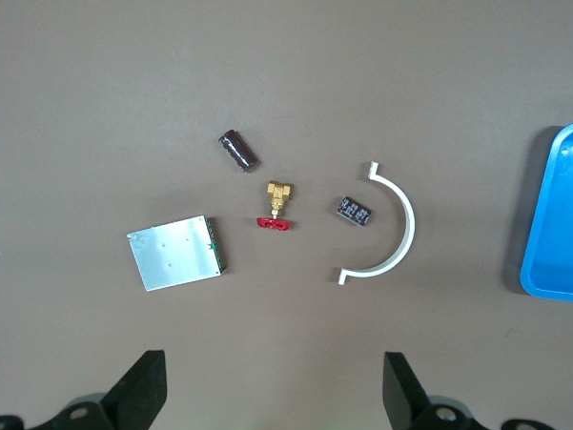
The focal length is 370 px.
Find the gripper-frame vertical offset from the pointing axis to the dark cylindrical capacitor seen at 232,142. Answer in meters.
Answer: up 0.163
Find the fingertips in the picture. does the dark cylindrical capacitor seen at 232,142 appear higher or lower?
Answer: higher
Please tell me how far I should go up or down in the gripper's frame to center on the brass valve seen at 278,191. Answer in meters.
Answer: up 0.090
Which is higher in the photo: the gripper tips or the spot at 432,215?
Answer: the spot at 432,215
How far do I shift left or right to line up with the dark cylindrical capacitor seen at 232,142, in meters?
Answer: left 0.089
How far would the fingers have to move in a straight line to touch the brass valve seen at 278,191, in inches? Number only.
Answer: 16.7
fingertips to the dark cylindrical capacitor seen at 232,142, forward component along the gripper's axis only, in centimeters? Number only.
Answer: 40.9
